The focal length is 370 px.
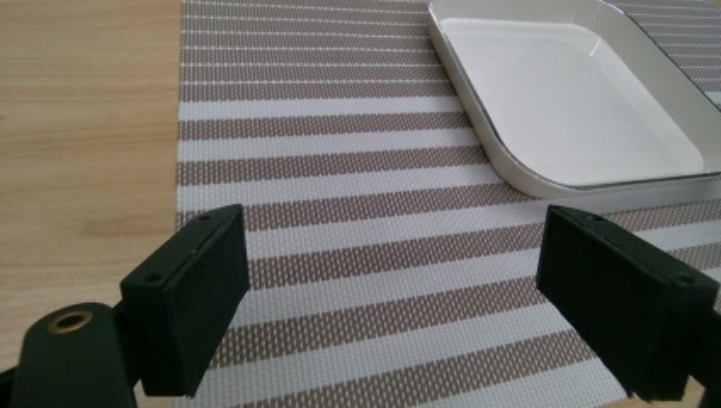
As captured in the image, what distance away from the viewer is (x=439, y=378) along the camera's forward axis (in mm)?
122

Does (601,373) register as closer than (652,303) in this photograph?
No

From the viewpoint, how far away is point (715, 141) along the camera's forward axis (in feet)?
0.709

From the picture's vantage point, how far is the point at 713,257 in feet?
0.580

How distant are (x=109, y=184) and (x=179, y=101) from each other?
49 mm

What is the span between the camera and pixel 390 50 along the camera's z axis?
0.214 metres

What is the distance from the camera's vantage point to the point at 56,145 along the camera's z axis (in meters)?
0.141

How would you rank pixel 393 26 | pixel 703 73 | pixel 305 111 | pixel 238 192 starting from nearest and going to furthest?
pixel 238 192, pixel 305 111, pixel 393 26, pixel 703 73

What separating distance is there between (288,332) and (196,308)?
58 millimetres

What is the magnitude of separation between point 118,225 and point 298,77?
0.107 m

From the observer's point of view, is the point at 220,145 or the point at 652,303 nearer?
the point at 652,303

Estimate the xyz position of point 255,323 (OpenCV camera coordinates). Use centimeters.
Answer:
(-3.4, 4.0, 12.0)

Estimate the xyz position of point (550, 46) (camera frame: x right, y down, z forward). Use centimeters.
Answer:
(13.1, -10.8, 25.1)

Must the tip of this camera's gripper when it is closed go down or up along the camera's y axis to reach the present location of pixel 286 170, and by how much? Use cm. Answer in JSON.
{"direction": "up", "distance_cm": 2.0}

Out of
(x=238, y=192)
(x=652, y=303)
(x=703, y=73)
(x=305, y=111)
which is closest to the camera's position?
(x=652, y=303)

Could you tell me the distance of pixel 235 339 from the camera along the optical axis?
117 millimetres

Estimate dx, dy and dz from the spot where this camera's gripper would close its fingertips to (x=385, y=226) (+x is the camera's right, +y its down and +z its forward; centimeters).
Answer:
(0.0, 0.3, 3.7)

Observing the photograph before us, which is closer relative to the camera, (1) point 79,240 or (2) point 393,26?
(1) point 79,240

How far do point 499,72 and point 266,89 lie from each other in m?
0.140

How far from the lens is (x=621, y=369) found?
6.9 cm

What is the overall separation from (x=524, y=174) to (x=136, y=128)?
0.166 meters

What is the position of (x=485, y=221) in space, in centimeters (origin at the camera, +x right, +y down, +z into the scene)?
(5.5, 0.8, 16.1)

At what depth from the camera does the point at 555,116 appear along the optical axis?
0.211 m

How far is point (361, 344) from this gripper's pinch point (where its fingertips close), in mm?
43

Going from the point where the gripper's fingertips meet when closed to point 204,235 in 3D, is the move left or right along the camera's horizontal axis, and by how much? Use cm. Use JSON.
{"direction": "left", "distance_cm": 4.3}

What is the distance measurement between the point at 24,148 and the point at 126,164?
0.120 feet

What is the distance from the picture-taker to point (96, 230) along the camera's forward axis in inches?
4.98
